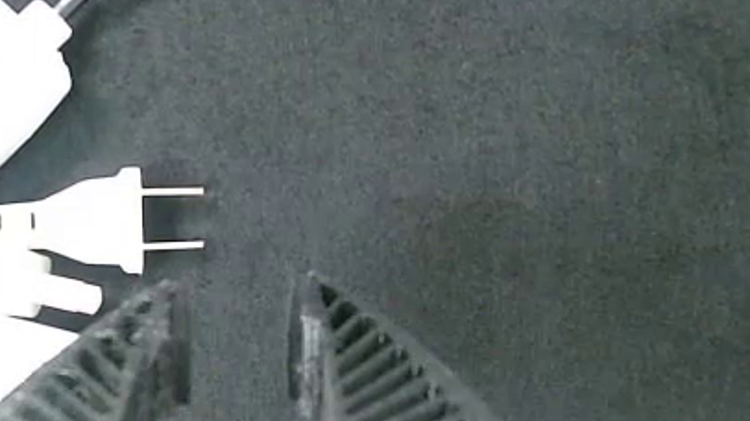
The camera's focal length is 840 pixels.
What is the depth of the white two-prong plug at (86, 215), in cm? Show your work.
Physical size ≈ 1.8 cm
Edges: (79, 261), (92, 179)
Size in pixels = √((92 - 79)² + (261 - 179)²) = 83 px
Depth = focal length · physical size / size in pixels = 840 · 1.8 / 83 = 18.2 cm
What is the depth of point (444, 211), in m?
0.201
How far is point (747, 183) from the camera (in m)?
0.205
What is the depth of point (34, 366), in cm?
17.4
